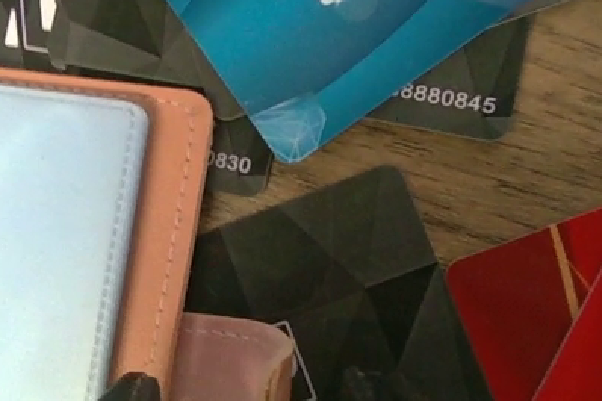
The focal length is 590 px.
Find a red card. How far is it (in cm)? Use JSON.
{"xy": [521, 289], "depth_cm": 9.7}
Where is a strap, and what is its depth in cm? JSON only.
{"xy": [235, 362], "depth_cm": 10.5}
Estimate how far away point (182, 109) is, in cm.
10.5
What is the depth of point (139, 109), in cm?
10.4
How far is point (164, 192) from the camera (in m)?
0.103
